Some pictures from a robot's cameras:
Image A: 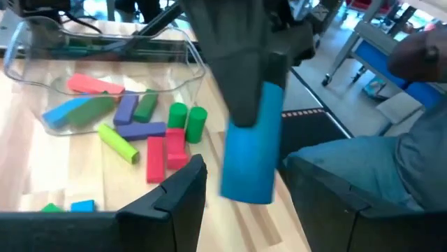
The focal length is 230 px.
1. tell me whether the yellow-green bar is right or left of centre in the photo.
Left
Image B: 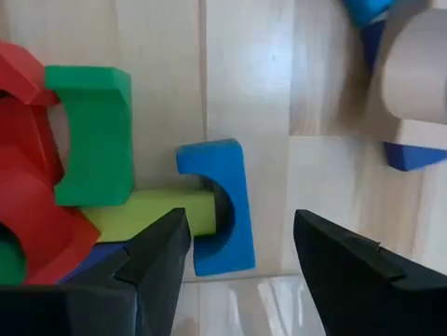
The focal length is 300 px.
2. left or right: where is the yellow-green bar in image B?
Left
